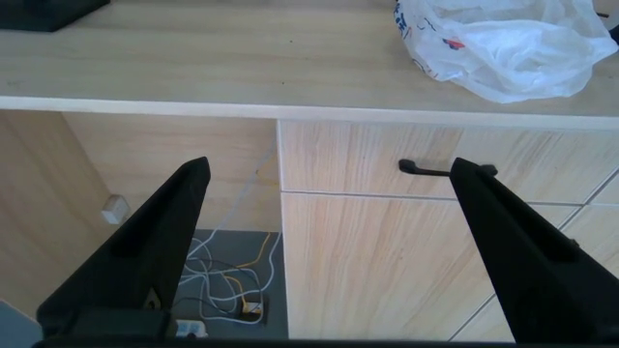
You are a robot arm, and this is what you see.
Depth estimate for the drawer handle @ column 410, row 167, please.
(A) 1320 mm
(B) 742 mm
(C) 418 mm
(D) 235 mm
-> C
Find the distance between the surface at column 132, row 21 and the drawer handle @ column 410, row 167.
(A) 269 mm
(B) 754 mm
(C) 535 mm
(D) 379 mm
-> C
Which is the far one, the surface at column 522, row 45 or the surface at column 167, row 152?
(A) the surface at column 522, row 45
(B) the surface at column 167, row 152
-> B
